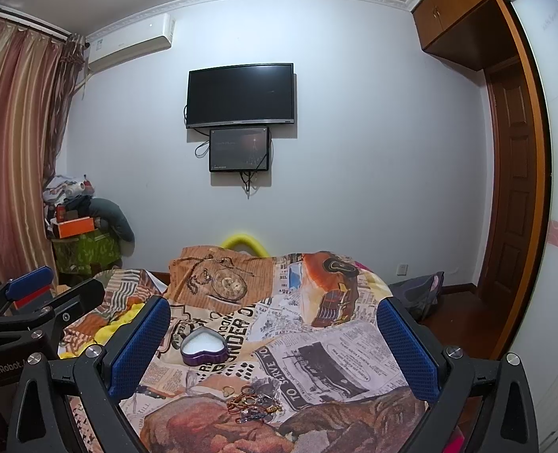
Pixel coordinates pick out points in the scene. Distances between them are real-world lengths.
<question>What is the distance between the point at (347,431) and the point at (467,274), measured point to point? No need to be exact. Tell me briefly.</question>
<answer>Estimated: 2.2 metres.</answer>
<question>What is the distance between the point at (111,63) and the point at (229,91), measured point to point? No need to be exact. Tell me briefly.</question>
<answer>Estimated: 1.2 metres.</answer>
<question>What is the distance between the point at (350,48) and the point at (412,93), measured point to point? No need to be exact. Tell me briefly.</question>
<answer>Estimated: 0.6 metres.</answer>
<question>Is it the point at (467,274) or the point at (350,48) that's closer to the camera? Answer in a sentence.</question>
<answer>The point at (350,48) is nearer.</answer>
